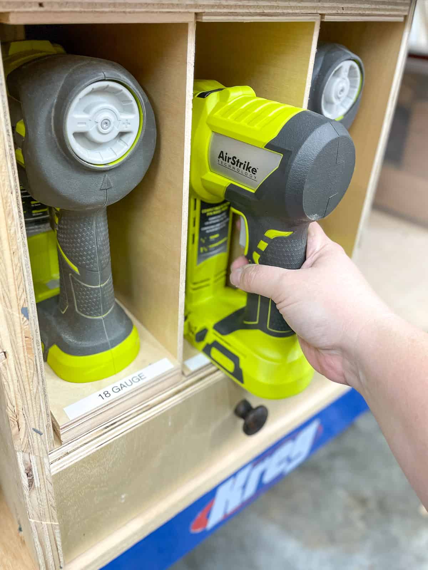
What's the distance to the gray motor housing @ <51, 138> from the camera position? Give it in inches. 20 inches
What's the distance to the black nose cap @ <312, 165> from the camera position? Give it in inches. 21 inches
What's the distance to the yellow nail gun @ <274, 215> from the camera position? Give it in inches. 23 inches
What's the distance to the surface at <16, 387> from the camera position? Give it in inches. 21 inches
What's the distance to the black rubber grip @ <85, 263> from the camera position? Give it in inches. 23 inches
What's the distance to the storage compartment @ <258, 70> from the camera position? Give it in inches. 25 inches
